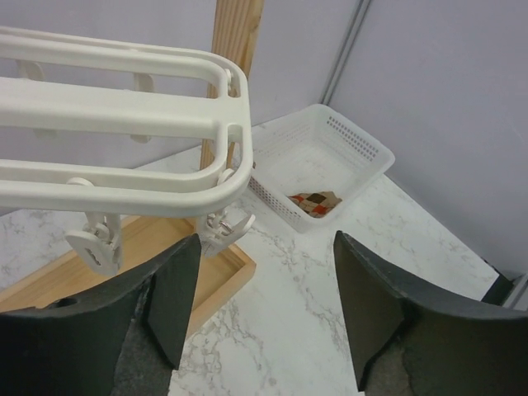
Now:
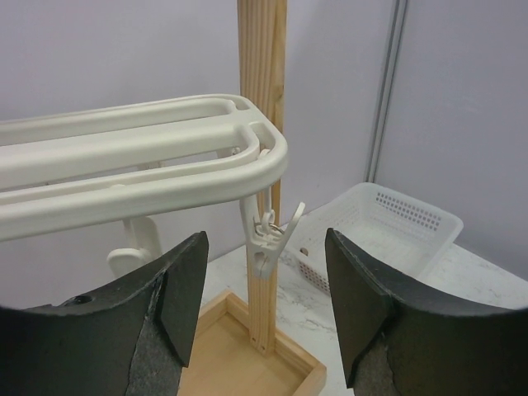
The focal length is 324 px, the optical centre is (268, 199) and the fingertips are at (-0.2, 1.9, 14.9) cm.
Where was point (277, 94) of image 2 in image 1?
[253, 25]
